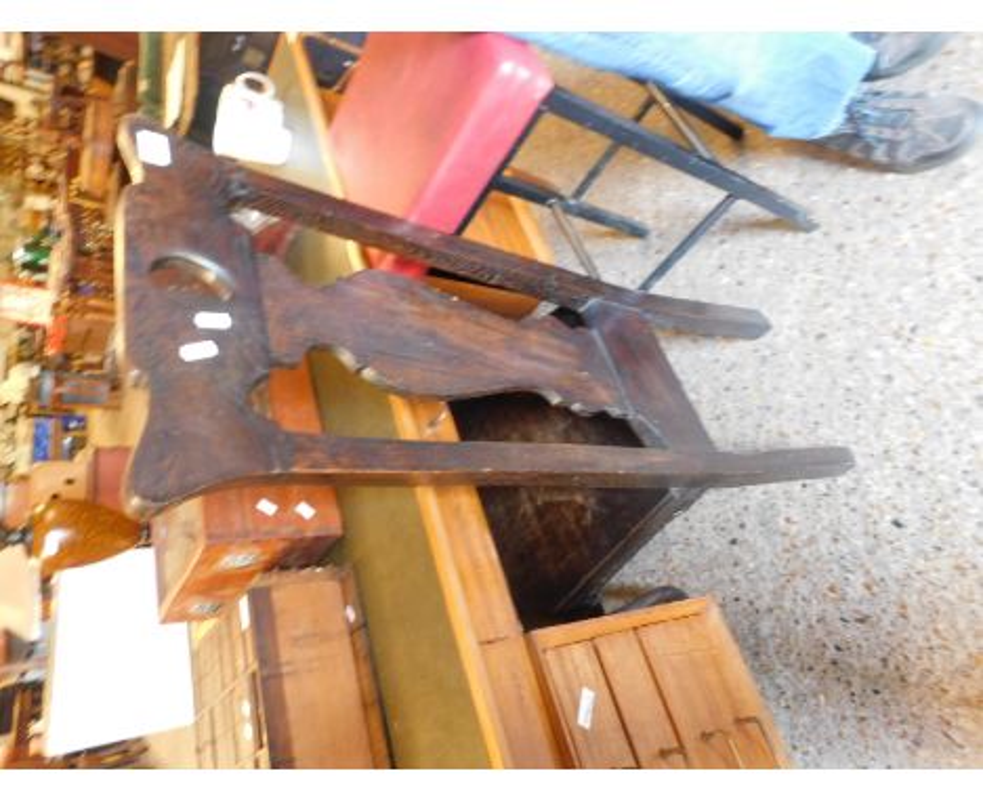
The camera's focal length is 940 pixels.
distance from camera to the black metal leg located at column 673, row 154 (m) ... 1.5
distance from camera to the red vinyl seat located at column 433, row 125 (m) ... 1.3
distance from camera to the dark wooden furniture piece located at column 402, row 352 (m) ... 1.2
